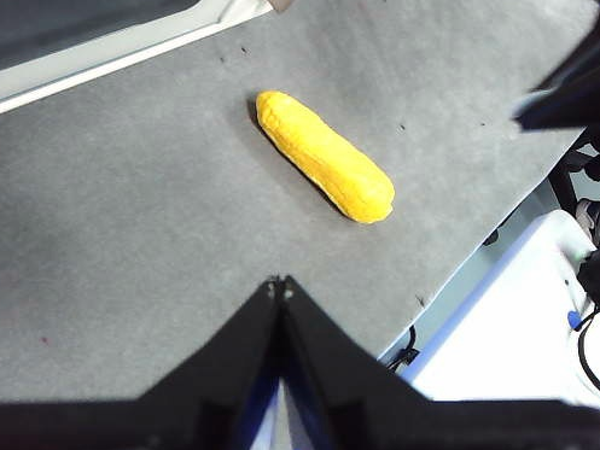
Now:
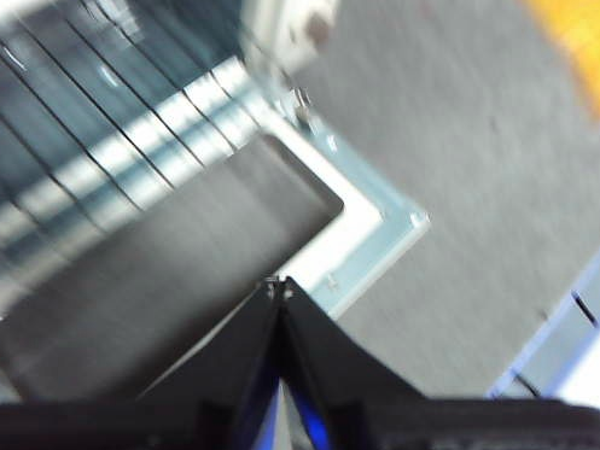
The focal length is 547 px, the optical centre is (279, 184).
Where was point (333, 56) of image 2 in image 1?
[276, 26]
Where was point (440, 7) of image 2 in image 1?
[373, 8]
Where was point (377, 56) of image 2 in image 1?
[315, 37]
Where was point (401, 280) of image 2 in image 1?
[311, 253]
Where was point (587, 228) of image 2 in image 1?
[463, 233]
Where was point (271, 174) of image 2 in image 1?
[204, 128]
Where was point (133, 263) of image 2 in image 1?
[48, 192]
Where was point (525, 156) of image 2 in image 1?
[425, 160]
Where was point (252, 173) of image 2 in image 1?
[186, 123]
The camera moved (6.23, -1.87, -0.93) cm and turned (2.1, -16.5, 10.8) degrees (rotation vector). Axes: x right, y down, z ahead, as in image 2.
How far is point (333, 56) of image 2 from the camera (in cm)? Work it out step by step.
Match in image 1: (276, 26)
Lens distortion: small
With the camera's turn undone = (276, 26) rotated by (-2.1, 16.5, -10.8) degrees = (407, 31)
Shift in x = 407 - 333 = 74 px
Pixels from centre = 407 - 279 = 128 px
Depth = (focal length × move right - pixels from centre × move ahead) / shift = (547 × 6.23 - 128 × (-0.93)) / 74 = (3407.81 - (-119.04)) / 74 = 3526.85 / 74 = 47.7 cm
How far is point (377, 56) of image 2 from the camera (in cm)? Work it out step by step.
Match in image 1: (315, 37)
Lens distortion: small
With the camera's turn undone = (315, 37) rotated by (-2.1, 16.5, -10.8) degrees = (450, 31)
Shift in x = 450 - 377 = 73 px
Pixels from centre = 450 - 279 = 171 px
Depth = (focal length × move right - pixels from centre × move ahead) / shift = (547 × 6.23 - 171 × (-0.93)) / 73 = (3407.81 - (-159.03)) / 73 = 3566.84 / 73 = 48.9 cm
